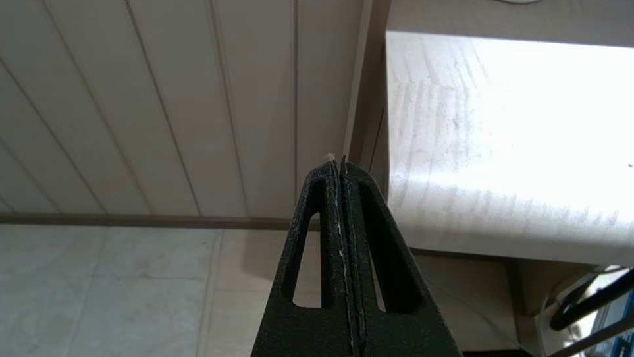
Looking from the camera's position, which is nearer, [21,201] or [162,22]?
[162,22]

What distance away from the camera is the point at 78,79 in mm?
649

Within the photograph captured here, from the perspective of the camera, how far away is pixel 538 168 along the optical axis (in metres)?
0.31

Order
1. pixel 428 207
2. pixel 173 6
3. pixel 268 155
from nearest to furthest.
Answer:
pixel 428 207
pixel 173 6
pixel 268 155

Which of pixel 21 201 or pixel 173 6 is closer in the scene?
pixel 173 6

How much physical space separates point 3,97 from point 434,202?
723mm

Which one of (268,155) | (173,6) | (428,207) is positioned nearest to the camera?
(428,207)

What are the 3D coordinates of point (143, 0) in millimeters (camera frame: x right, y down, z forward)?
(-226, -231, 550)

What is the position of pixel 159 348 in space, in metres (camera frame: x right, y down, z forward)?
(-0.306, 0.329, 0.804)

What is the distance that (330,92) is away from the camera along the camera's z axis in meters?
0.67

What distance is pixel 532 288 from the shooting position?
837 mm

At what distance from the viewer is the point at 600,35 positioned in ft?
1.33

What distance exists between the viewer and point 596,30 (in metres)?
0.41

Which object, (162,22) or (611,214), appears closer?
(611,214)

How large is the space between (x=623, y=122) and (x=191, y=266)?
790 millimetres

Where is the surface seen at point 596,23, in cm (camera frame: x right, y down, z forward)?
(26.7, -14.8, 41.9)

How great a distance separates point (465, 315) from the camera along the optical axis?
87.6cm

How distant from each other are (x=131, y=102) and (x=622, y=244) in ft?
2.18

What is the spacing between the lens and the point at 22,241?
37.30 inches

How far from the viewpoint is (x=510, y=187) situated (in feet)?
0.99

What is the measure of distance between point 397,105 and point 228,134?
18.21 inches

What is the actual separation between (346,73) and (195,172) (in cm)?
36.3

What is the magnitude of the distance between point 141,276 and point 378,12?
758 millimetres
